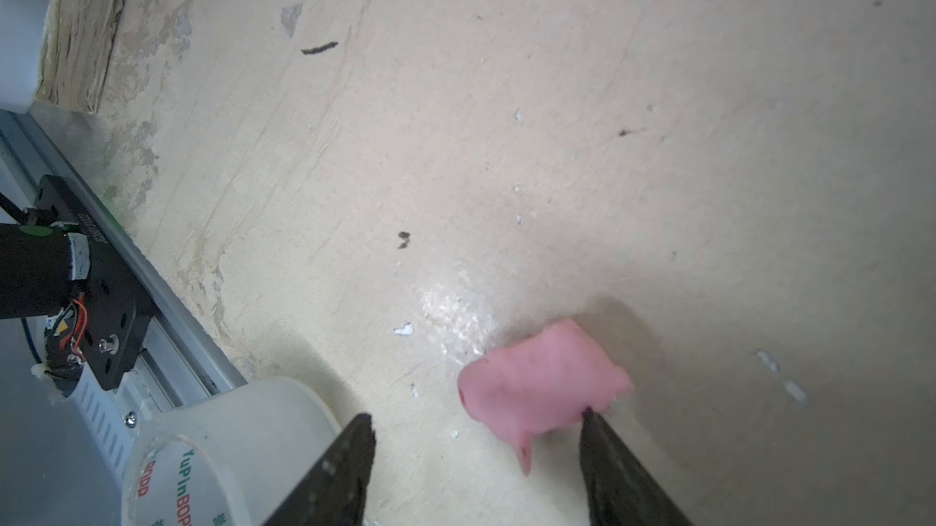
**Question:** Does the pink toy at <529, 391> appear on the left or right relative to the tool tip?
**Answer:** Right, that's it.

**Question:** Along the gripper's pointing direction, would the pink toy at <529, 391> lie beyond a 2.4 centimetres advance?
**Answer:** nope

